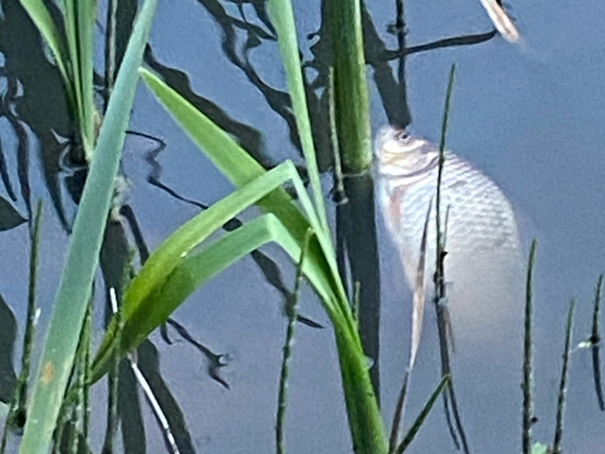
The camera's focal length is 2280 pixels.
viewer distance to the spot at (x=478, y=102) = 2.0 m.
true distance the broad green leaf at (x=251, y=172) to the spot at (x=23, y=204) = 0.5 m.
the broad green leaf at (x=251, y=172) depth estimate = 1.5 m.
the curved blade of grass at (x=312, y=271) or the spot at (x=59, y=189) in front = The curved blade of grass at (x=312, y=271).
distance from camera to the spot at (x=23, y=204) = 1.9 m.
